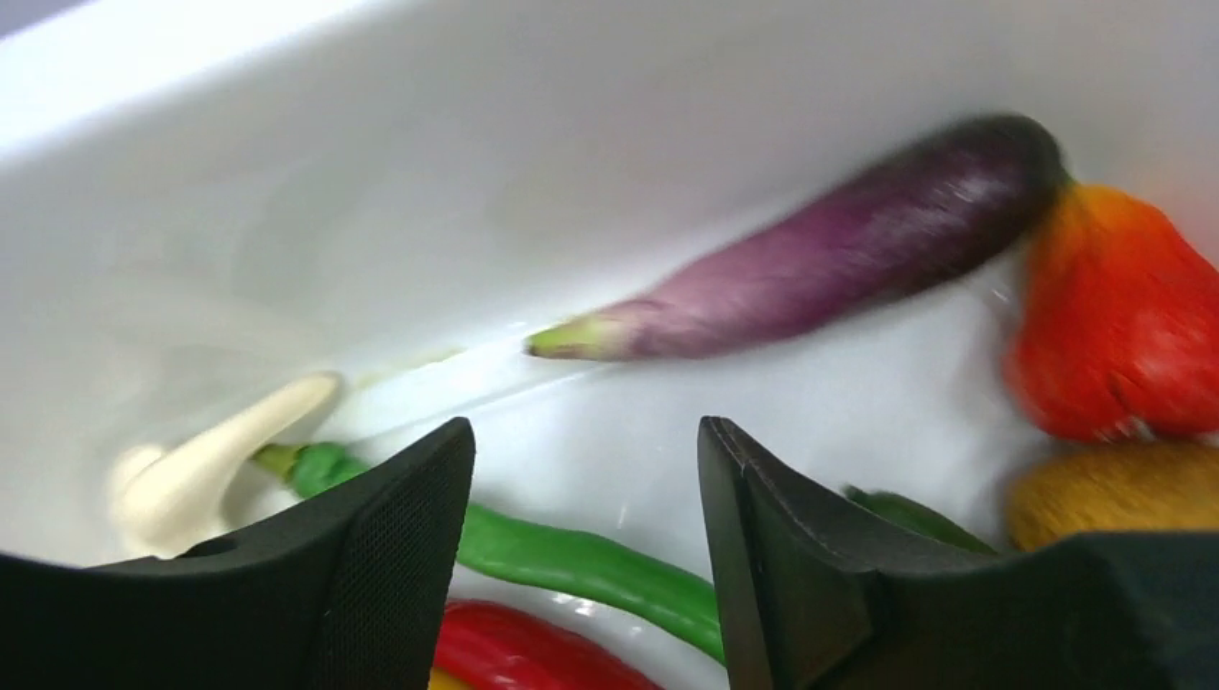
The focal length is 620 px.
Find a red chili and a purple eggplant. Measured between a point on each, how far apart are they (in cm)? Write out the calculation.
Red chili: at (500, 650), depth ≈ 19.5 cm
Purple eggplant: at (942, 204), depth ≈ 18.0 cm
Gap across the image ≈ 19.0 cm
Depth gap = 19.5 - 18.0 = 1.5 cm
Total distance = sqrt(gap across the image^2 + depth gap^2) = sqrt(19.0^2 + 1.5^2) = 19.1 cm
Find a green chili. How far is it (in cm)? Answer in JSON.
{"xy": [569, 561], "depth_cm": 20.4}
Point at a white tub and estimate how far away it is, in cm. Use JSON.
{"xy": [420, 233], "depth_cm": 16.7}
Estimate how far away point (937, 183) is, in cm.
18.1
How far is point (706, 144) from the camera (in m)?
0.163
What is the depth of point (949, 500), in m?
0.203
